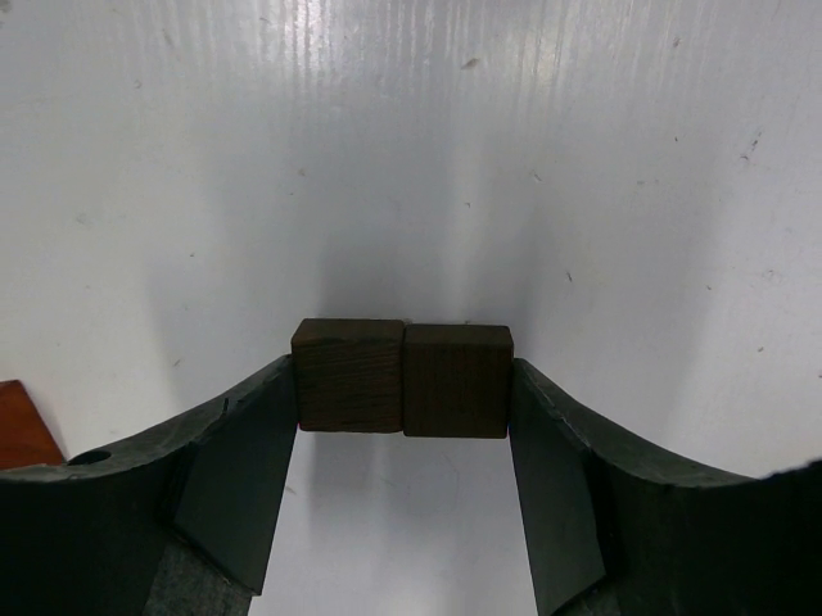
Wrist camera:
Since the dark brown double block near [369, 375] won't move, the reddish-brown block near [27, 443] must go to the right in the image to meet it.
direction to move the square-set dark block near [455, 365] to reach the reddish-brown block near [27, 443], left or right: left
